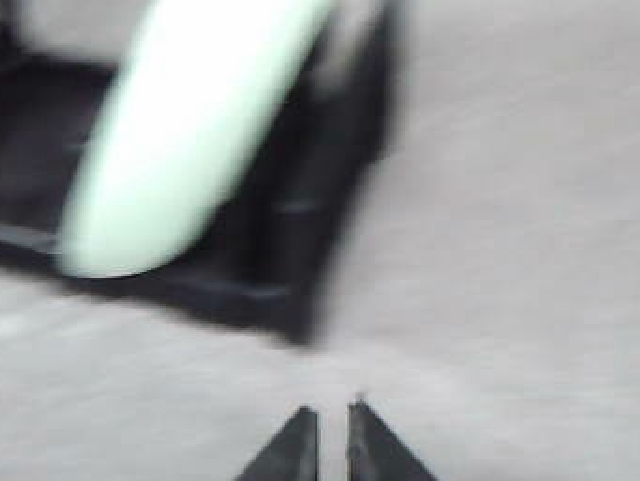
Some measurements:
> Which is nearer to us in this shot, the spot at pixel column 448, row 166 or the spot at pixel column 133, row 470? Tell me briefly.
The spot at pixel column 133, row 470 is closer.
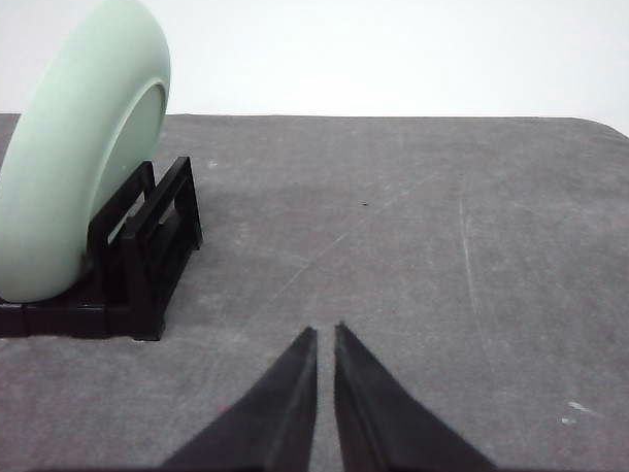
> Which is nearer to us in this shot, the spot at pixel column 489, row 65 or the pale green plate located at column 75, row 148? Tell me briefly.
The pale green plate located at column 75, row 148 is closer.
